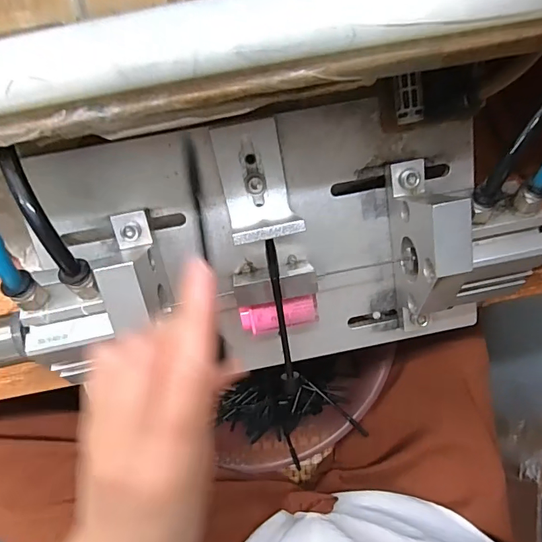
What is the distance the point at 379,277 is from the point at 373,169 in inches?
2.74

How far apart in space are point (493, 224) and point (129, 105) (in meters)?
0.185

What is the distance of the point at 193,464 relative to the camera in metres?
0.164

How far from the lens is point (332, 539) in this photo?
34.1cm

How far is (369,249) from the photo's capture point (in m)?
0.288

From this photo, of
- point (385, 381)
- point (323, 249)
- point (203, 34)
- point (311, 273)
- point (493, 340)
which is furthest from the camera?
point (493, 340)

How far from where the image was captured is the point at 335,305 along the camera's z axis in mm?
295

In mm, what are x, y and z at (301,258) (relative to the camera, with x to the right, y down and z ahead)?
(20, -7, 286)

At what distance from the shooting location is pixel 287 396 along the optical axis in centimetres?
51.1

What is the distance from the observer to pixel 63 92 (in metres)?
0.178

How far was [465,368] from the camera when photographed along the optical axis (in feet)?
1.468

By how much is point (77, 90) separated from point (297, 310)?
0.158 meters

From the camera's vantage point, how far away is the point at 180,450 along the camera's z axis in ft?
0.526

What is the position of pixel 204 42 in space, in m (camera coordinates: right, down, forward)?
(-0.024, -0.083, 0.174)

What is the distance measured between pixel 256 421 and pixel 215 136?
36.2cm

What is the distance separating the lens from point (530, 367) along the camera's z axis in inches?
35.31

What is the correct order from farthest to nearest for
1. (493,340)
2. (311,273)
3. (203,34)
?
(493,340) > (311,273) > (203,34)

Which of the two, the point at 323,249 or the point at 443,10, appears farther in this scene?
the point at 323,249

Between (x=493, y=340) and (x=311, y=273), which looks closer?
(x=311, y=273)

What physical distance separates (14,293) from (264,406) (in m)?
0.361

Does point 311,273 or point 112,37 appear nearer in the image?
point 112,37

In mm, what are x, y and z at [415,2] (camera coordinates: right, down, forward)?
(54, -99, 174)

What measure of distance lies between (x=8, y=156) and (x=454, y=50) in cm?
19.3
